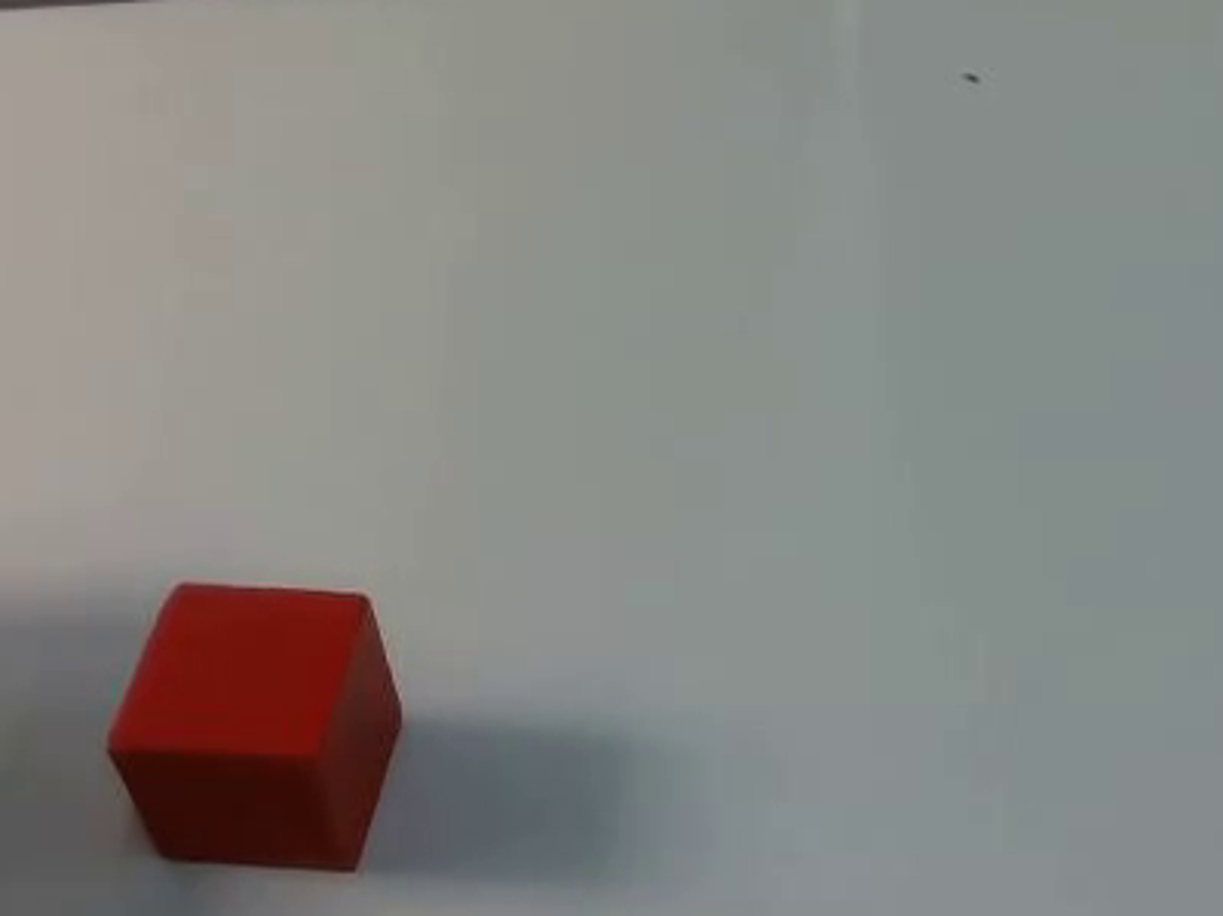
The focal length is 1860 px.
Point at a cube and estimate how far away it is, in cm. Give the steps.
Pixel: (252, 724)
Edges: (116, 717), (397, 736)
Span in the image = √((397 - 116)² + (736 - 717)²) = 282 px
Real span ≈ 7.0 cm
Depth = focal length × real span / span in the image = 1860 × 7.0 / 282 = 46.2 cm
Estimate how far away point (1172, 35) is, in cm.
68.7
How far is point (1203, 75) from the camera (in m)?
0.669
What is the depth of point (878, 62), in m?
0.680
